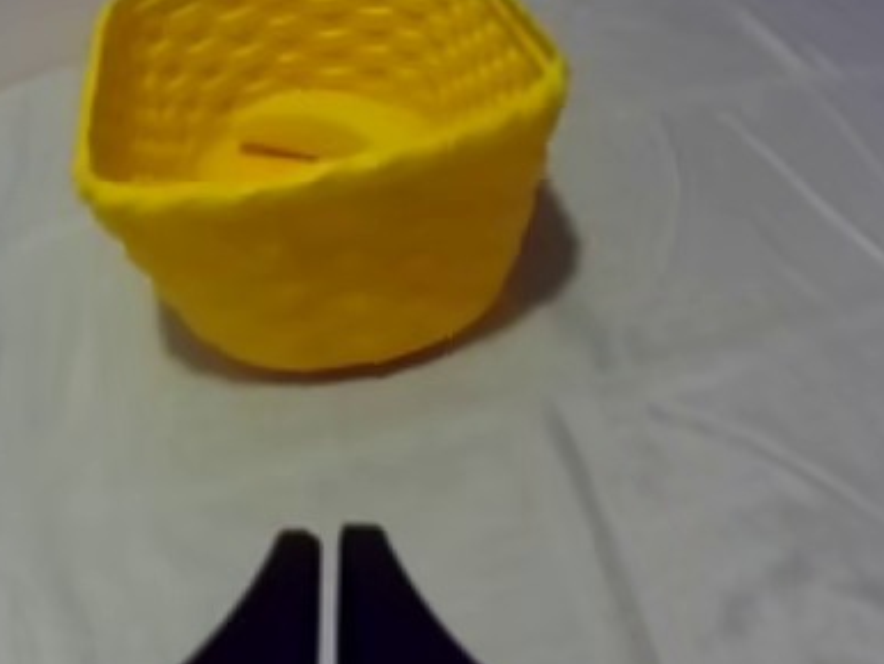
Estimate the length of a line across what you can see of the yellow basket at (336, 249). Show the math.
Actual size ≈ 16.3 cm
Edges: (76, 167), (543, 167)
Size in pixels = 543 - 76 = 467 px
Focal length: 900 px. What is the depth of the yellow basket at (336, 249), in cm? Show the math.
Distance from the camera = focal length · actual size / size in pixels = 900 · 16.3 / 467 = 31.4 cm
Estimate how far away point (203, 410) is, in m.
0.36
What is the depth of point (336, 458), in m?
0.33
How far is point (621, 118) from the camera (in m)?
0.45
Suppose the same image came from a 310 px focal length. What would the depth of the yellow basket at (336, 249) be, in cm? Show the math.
Distance from the camera = focal length · actual size / size in pixels = 310 · 16.3 / 467 = 10.8 cm
